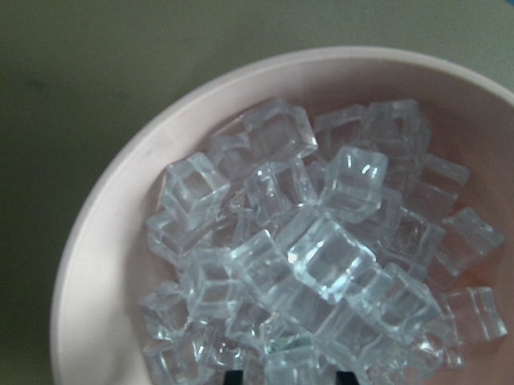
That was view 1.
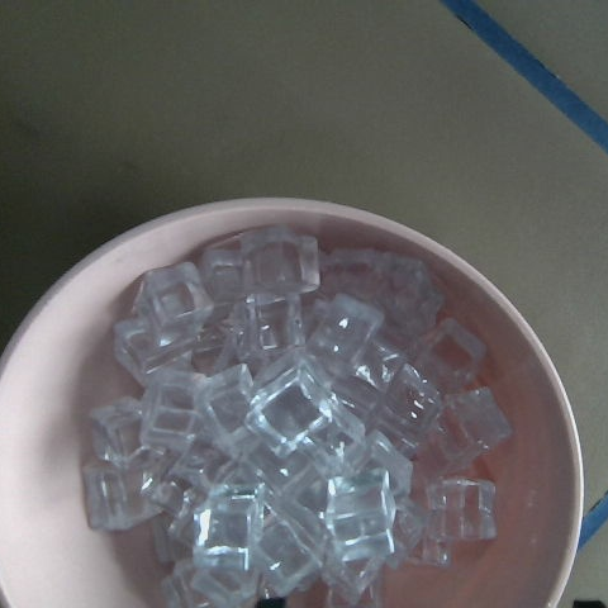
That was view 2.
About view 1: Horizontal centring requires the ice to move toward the left.
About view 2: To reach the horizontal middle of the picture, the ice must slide left.
